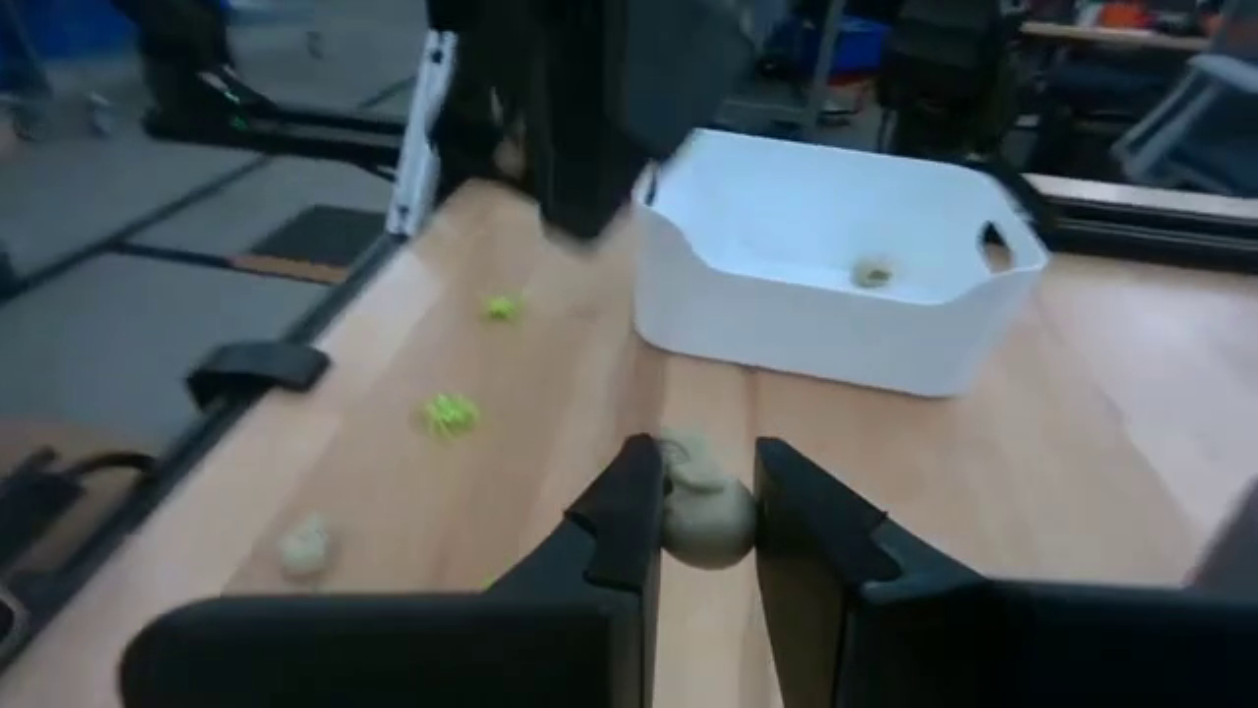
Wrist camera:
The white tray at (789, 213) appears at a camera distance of 16 in.
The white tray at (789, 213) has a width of 7 in.
